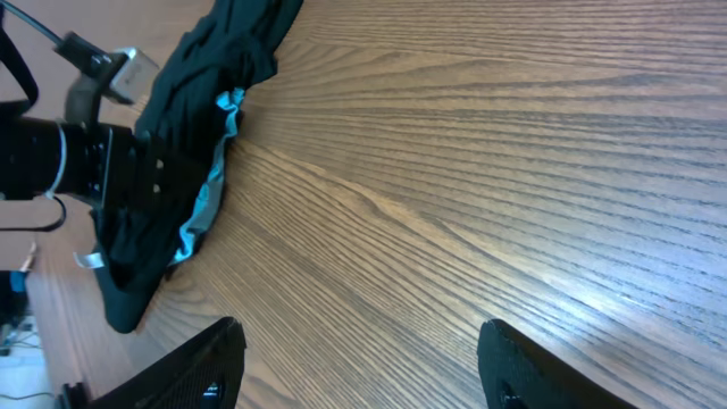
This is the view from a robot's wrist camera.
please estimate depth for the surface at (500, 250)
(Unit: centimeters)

21.9 centimetres.

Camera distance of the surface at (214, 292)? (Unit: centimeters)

36.2 centimetres.

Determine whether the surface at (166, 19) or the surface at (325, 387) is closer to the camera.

The surface at (325, 387).

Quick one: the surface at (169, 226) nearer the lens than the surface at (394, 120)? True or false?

False.

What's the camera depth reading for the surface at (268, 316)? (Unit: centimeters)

31.0 centimetres.

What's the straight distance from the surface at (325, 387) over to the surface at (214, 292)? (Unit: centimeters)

16.4 centimetres.

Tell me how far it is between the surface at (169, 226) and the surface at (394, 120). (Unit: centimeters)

27.3 centimetres.

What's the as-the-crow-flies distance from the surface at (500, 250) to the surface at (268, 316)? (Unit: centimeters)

19.6 centimetres.

